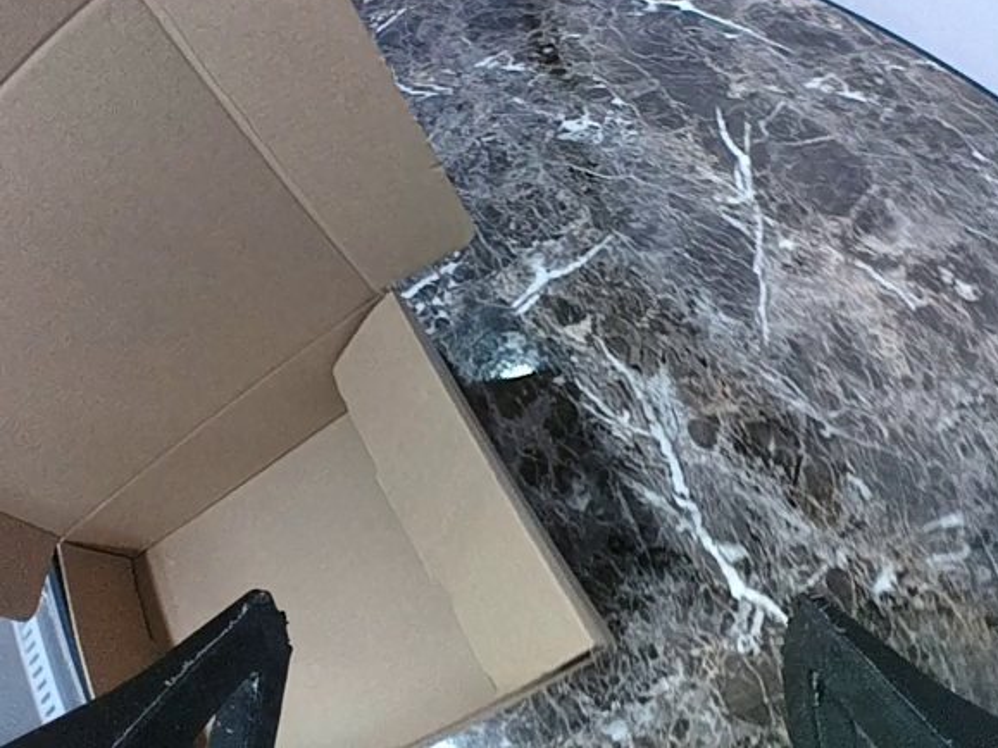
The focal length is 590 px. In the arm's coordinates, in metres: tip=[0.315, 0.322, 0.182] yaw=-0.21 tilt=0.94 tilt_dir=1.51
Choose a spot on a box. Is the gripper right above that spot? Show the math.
Box: at (231, 416)
Spot straight below the gripper: (603, 626)
Gap right in the picture ≈ -0.185 m
Gap up in the picture ≈ 0.094 m
Picture right, in the arm's axes = (cos(yaw), sin(yaw)) = (cos(-0.21), sin(-0.21)) = (0.978, -0.208)
Picture up, in the arm's axes = (-sin(yaw), cos(yaw)) = (0.208, 0.978)
Move = gap right × picture right + gap up × picture up = -0.185 × (0.978, -0.208) + 0.094 × (0.208, 0.978) = (-0.161, 0.130) m
New position = tip + move = (0.315, 0.322) + (-0.161, 0.130) = (0.154, 0.452) m
Length of the move = √((-0.161)² + 0.130²) = 0.207 m
Lined up (within 0.02 m)? 0.207 ≥ 0.02, so no
